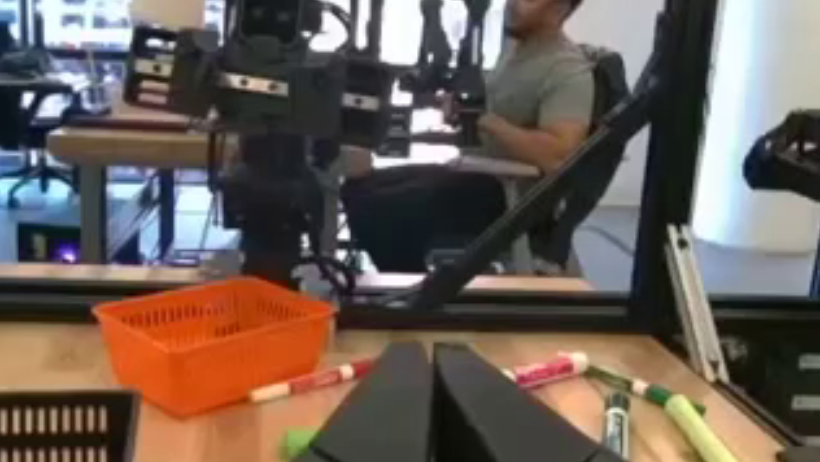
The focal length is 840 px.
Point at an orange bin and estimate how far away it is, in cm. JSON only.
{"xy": [227, 356], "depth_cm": 58.2}
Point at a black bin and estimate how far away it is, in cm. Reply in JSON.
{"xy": [14, 460], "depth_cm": 48.0}
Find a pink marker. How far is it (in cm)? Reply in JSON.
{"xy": [566, 367], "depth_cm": 67.6}
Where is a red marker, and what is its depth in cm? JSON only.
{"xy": [307, 382], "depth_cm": 62.9}
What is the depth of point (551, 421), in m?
0.08
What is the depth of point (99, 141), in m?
2.00
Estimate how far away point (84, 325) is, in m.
0.74
